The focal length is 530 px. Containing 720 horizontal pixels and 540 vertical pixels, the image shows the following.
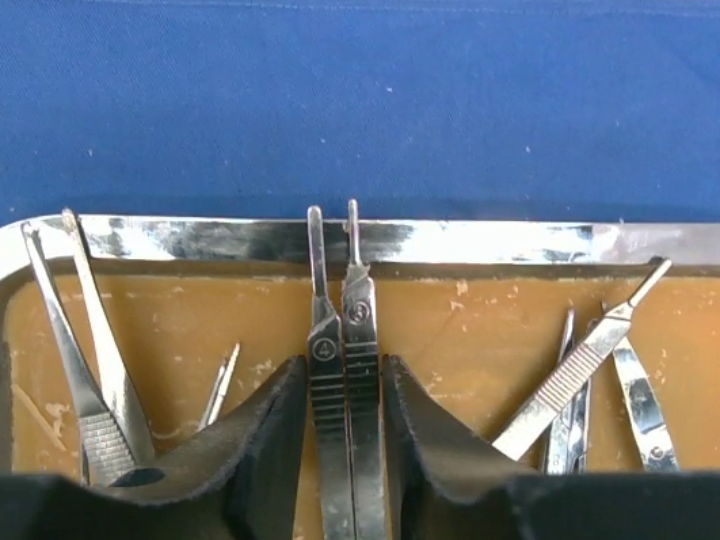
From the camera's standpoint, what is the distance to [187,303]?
0.15 m

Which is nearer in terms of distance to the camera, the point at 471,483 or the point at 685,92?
the point at 471,483

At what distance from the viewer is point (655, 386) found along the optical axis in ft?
0.53

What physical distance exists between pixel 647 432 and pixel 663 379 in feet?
0.06

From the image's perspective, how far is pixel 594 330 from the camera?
0.15 metres

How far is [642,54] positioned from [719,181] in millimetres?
46

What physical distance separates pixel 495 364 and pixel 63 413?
0.410 feet

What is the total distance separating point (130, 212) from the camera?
147mm

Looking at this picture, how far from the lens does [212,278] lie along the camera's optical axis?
0.488 feet

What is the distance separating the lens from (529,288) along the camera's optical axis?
6.14 inches

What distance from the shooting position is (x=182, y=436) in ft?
0.50

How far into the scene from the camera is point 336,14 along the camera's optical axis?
149 millimetres

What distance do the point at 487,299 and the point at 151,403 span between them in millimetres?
102

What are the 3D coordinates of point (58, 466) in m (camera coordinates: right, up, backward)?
(-0.086, -0.056, -0.150)

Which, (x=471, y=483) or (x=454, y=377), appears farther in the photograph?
(x=454, y=377)

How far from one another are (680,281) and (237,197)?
136 millimetres

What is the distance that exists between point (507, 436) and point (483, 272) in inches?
1.94

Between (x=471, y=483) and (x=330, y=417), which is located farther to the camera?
(x=330, y=417)

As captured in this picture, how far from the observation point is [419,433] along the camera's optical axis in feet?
0.29

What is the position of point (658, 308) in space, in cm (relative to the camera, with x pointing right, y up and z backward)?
(9.2, -1.2, -16.0)

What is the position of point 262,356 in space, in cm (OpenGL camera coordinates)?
(-2.8, -2.5, -15.2)
